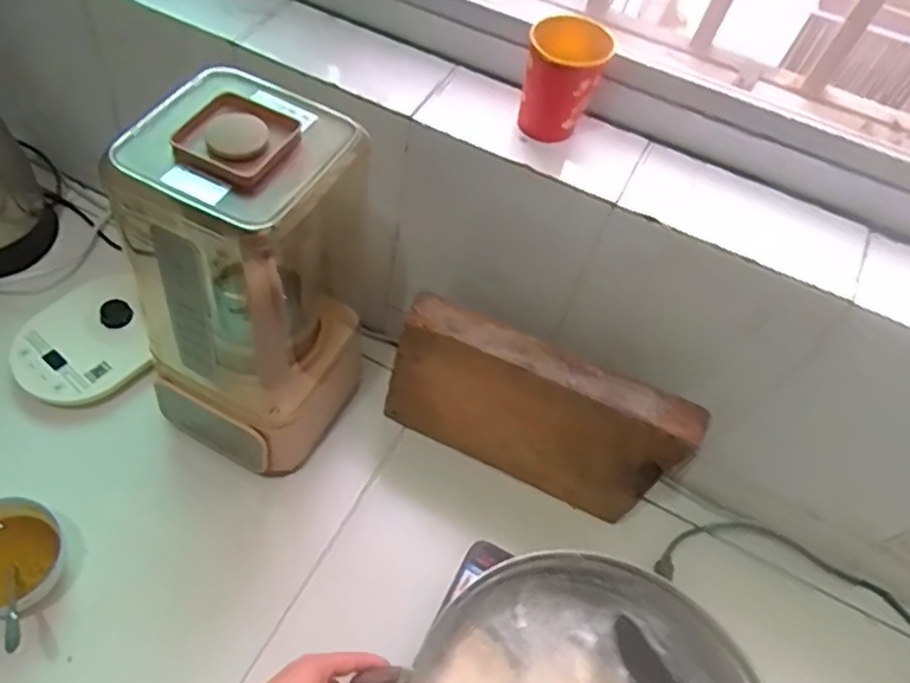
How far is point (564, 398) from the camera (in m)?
0.719
